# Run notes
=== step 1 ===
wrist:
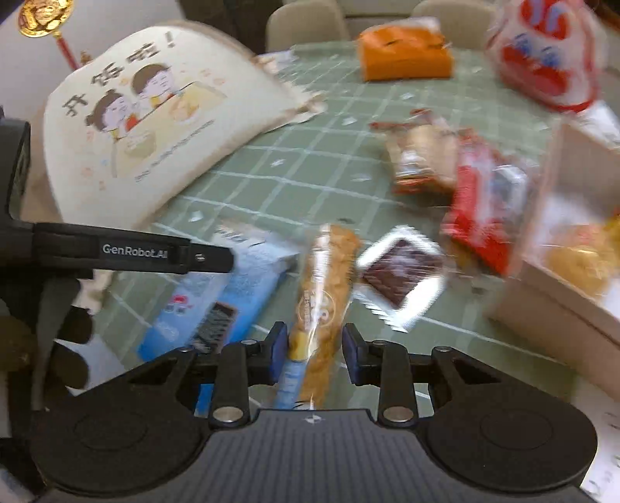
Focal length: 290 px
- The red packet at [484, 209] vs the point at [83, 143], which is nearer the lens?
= red packet at [484, 209]
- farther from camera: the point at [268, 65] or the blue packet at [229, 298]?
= point at [268, 65]
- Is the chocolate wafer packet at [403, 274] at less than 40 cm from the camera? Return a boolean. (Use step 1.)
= true
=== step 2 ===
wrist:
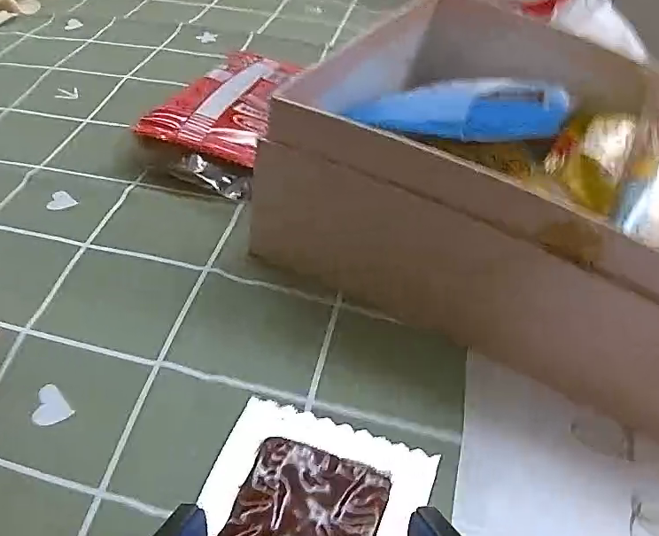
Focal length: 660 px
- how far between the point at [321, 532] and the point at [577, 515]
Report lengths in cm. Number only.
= 8.4
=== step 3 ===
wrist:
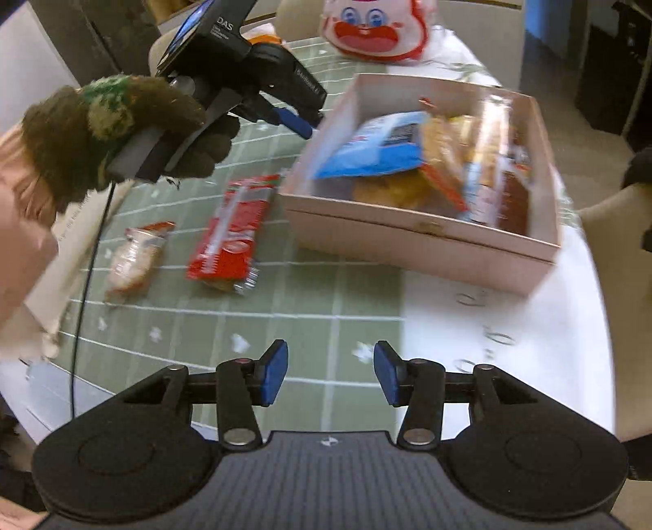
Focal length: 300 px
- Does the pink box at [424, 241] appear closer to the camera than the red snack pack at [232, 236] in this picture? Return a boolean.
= true
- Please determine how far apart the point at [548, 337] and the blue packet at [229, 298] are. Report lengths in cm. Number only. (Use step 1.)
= 21.9
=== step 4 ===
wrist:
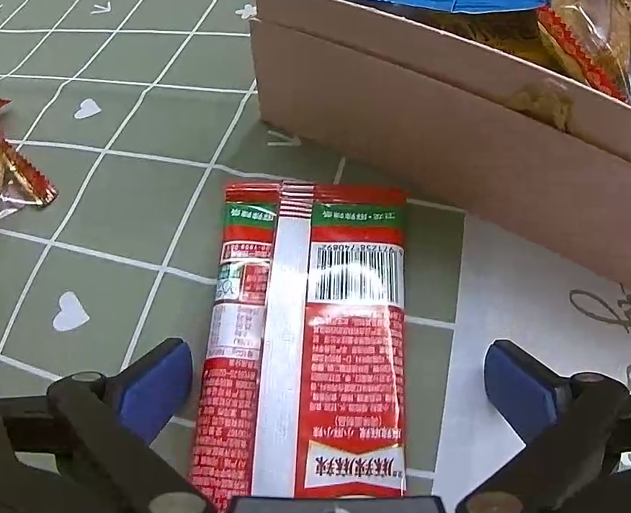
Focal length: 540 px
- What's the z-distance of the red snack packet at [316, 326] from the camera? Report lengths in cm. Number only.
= 15.5
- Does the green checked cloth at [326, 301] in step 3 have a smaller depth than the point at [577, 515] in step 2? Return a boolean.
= false
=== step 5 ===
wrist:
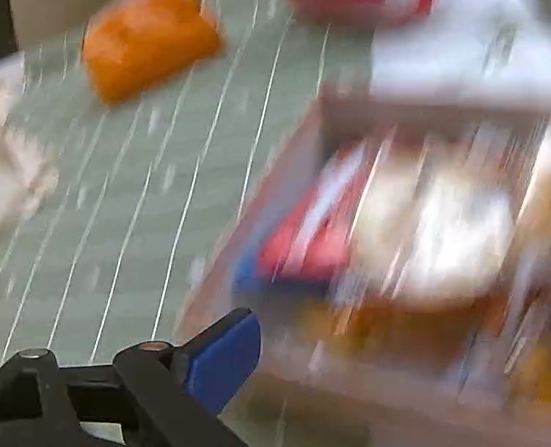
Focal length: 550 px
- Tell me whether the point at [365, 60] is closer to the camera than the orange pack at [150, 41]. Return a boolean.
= true
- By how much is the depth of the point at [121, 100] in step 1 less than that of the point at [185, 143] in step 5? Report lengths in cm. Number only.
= 24.5
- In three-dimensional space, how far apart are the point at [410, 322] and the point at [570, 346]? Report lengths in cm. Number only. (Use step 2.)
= 5.8
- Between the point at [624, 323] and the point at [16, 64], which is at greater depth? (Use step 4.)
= point at [16, 64]
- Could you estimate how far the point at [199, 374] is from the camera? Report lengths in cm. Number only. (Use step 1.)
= 8.2
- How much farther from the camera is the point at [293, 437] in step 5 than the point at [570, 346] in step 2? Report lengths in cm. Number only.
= 7.0
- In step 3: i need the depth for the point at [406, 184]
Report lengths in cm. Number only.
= 23.3
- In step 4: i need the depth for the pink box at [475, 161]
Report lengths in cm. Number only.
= 16.9
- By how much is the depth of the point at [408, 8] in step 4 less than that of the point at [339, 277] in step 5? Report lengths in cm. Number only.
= 6.8
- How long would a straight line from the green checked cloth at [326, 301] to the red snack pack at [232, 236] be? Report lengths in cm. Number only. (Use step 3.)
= 10.7
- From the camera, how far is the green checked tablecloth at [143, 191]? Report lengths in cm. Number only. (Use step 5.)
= 47.1
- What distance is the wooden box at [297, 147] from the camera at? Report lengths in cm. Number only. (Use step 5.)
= 35.0
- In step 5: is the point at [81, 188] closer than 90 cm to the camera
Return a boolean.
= true
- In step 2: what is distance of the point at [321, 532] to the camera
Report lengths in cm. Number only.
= 15.8
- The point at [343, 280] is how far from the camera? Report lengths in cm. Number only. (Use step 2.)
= 24.0
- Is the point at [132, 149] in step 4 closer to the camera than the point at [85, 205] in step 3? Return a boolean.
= true
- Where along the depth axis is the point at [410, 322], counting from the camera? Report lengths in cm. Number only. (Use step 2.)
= 23.4
